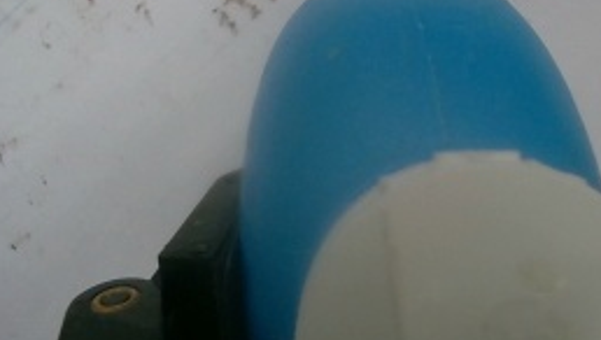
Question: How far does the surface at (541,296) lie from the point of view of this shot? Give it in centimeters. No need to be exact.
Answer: 3 cm

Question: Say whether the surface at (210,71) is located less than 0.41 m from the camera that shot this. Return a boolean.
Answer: true

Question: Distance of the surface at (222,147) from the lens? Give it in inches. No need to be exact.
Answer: 9 in

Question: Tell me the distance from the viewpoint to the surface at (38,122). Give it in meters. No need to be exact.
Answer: 0.23 m

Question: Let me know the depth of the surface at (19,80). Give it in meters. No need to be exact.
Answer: 0.23 m

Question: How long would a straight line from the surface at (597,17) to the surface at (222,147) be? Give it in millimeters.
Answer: 181 mm

